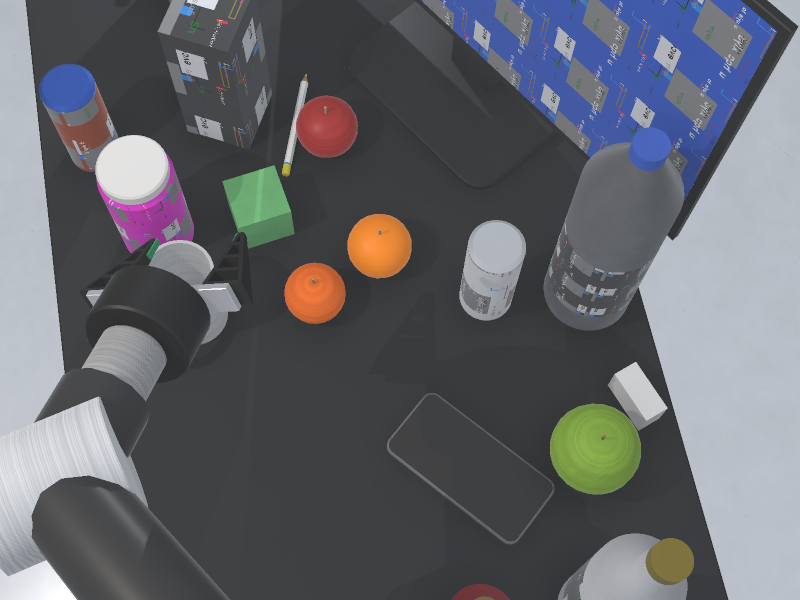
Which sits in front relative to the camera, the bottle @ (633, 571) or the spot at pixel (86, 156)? The bottle @ (633, 571).
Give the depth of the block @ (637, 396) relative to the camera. 114.4 centimetres.
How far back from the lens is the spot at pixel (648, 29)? 95.8 centimetres.
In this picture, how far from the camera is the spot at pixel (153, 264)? 112.2 centimetres.
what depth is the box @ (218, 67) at 112.8 centimetres.
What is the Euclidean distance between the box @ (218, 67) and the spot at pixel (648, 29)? 40.6 centimetres.
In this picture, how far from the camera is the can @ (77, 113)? 114.4 centimetres.
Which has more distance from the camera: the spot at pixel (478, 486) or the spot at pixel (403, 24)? The spot at pixel (403, 24).
